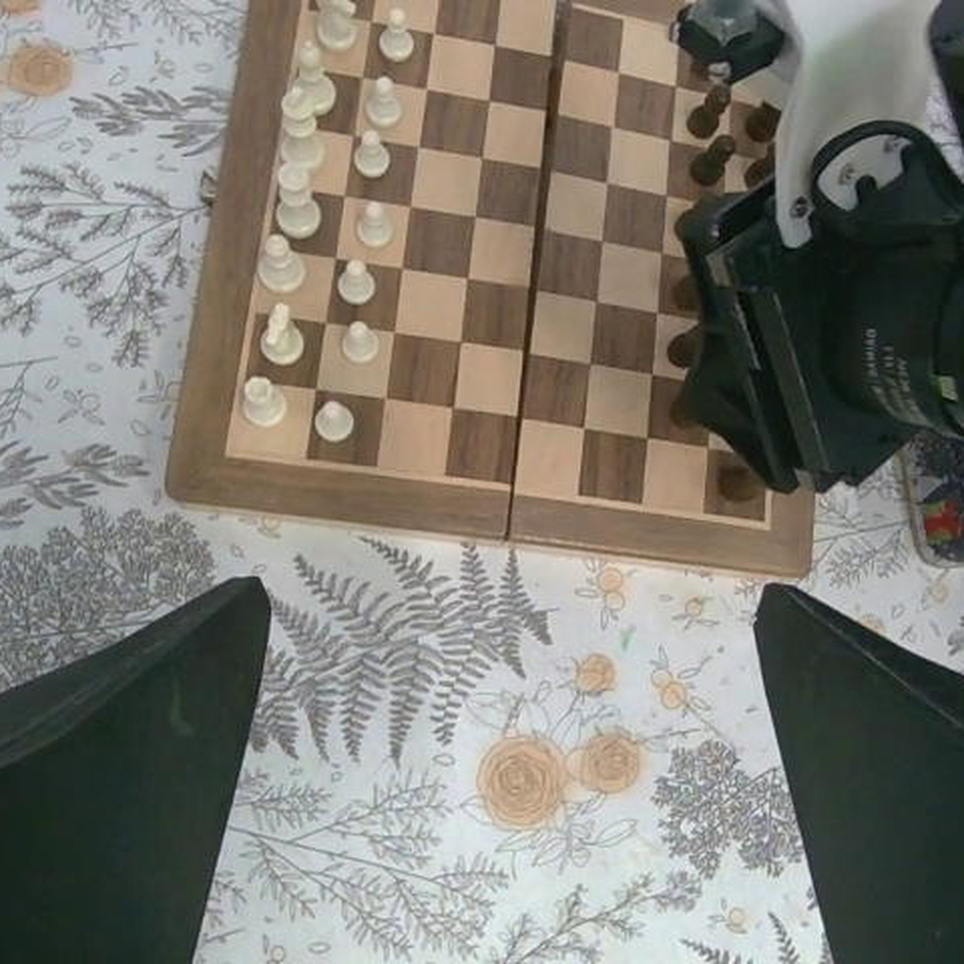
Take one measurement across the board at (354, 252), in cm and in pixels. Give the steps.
Physical span ≈ 14.0 cm
Opposite edges: (212, 238), (528, 271)
Span in pixels = sqrt((528 - 212)^2 + (271 - 238)^2) = 318 px
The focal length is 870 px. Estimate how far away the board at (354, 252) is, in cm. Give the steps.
Distance = focal length * physical span / span in pixels = 870 * 14.0 / 318 = 38.3 cm
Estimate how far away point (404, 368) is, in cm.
37.9
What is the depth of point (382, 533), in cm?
38.6
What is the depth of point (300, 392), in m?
0.369
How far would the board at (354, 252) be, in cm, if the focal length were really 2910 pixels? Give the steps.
Distance = focal length * physical span / span in pixels = 2910 * 14.0 / 318 = 128.1 cm
